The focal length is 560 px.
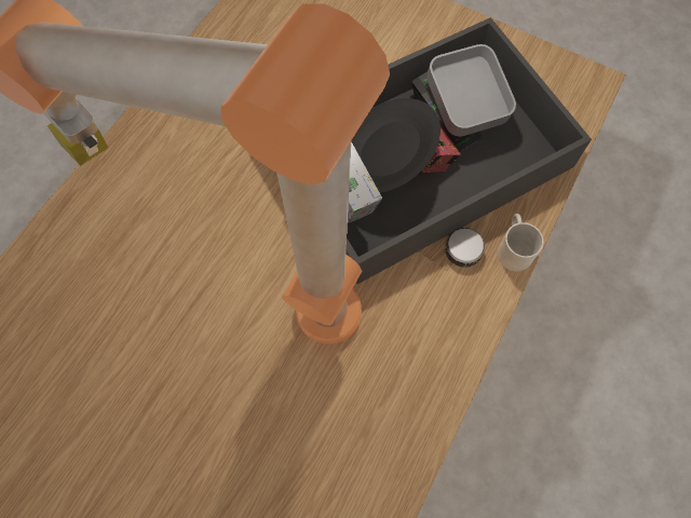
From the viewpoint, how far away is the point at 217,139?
139.7cm

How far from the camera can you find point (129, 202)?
4.409 feet

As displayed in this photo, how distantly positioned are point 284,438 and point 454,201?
0.642 metres

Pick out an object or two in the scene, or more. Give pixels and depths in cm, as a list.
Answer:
- can (464, 247): 122.7 cm
- mug (522, 244): 125.8 cm
- plate (397, 141): 125.9 cm
- tray (470, 90): 129.9 cm

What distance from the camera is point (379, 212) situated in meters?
1.304

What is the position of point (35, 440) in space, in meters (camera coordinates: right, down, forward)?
(-0.609, 0.359, 1.159)

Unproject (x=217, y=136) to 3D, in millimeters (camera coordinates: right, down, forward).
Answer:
(-310, -299, 1400)

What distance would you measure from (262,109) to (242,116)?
0.035 meters

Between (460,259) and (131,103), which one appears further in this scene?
(460,259)

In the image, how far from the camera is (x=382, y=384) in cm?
116.4

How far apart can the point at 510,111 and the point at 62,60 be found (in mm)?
937

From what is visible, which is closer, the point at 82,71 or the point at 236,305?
the point at 82,71

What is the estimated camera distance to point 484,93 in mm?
1298

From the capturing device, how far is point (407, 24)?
4.940ft

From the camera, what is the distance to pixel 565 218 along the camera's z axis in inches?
77.44

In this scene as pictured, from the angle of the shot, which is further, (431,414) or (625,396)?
(625,396)

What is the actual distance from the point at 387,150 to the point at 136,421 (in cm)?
77.1

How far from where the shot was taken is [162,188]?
135.4 cm
